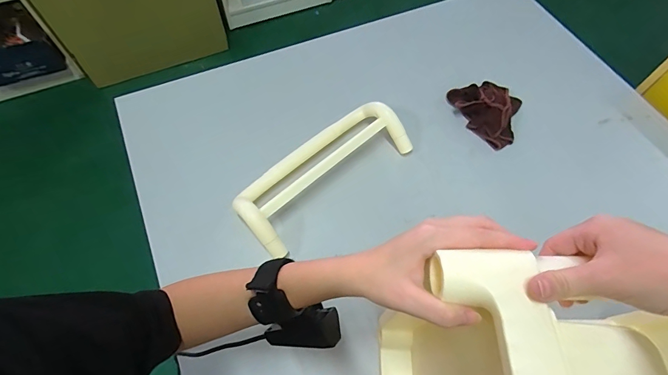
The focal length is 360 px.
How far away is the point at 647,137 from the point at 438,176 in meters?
0.414

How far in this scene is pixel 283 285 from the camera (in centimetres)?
30.6

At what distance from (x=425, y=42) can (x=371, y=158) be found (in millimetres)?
391

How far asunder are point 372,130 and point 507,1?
546mm

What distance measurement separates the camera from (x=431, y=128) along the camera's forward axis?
28.41 inches

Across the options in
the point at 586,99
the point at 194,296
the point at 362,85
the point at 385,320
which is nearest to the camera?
the point at 194,296

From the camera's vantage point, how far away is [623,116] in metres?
0.728

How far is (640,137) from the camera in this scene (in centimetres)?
69.6

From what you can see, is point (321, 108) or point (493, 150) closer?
point (493, 150)

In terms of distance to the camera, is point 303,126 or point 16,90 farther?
point 16,90

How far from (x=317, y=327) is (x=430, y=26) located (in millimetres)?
774

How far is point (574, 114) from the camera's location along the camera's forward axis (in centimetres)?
75.5

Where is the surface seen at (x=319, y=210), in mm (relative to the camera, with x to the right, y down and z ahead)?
(-26, 42, 656)

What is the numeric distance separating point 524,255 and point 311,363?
1.287ft

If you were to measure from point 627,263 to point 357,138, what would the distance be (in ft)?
1.492

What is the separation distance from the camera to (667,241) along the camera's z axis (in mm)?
207

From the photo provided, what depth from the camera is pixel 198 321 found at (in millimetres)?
342

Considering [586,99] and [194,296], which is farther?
[586,99]

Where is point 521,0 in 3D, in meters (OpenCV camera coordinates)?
(0.451, -0.449, 0.875)

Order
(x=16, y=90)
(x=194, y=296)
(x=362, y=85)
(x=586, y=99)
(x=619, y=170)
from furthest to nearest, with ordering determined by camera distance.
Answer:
1. (x=16, y=90)
2. (x=362, y=85)
3. (x=586, y=99)
4. (x=619, y=170)
5. (x=194, y=296)

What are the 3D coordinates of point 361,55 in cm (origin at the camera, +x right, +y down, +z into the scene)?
(6.4, -31.4, 86.7)

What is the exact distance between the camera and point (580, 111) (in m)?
0.757

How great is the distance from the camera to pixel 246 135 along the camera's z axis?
0.945 metres
